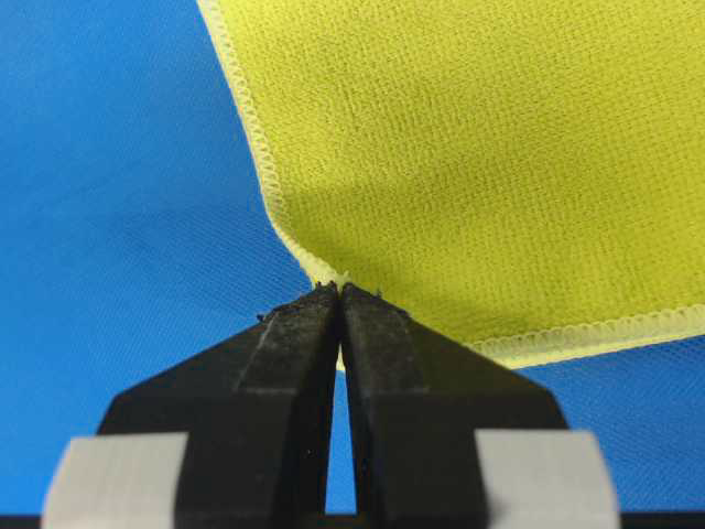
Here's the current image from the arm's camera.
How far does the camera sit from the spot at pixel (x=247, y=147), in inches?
7.9 inches

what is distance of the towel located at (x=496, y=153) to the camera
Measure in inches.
7.1 inches

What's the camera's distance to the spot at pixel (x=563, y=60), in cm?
17.9 centimeters

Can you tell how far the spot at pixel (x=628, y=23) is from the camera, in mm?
164 millimeters

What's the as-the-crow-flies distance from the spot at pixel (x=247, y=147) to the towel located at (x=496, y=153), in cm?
6.8 centimeters

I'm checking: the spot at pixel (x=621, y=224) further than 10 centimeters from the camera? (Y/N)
Y

